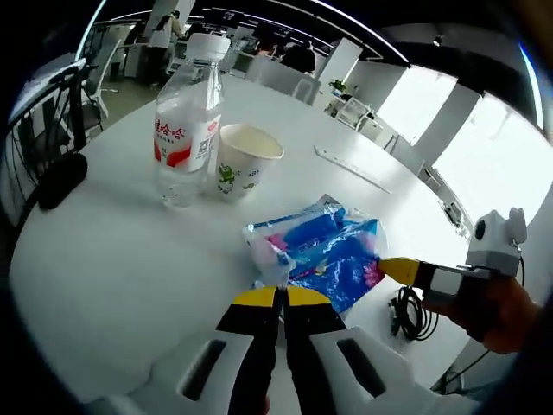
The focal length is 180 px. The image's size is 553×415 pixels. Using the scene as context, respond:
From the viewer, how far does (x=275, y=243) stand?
0.145 meters

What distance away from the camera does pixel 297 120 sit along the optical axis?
57.2 centimetres

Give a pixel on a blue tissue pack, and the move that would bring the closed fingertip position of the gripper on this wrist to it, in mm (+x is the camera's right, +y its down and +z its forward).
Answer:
(324, 249), offset (36, -16, 14)

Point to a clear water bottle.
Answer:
(184,125)

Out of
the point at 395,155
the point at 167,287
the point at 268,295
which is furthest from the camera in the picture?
the point at 395,155

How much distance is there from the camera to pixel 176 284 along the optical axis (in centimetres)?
13.3

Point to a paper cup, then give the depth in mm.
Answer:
[240,162], 174 mm

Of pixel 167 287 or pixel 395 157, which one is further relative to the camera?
pixel 395 157

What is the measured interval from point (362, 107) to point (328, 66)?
8.827ft

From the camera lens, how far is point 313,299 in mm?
91

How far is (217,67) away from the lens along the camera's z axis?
0.101 m

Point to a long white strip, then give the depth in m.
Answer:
[350, 169], 0.473 m

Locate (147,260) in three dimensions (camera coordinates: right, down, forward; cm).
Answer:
(-12.6, 5.1, 13.2)

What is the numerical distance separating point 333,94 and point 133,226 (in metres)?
3.649

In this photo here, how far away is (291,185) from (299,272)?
19.5 cm

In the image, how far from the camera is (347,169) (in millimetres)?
464

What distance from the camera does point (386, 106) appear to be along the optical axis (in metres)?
3.422

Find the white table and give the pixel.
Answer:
(112,259)

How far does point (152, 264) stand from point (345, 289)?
0.176 metres

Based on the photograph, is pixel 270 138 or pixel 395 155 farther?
pixel 395 155

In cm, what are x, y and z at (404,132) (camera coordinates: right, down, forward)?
(244.8, -145.9, 281.7)

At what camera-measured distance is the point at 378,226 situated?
179mm
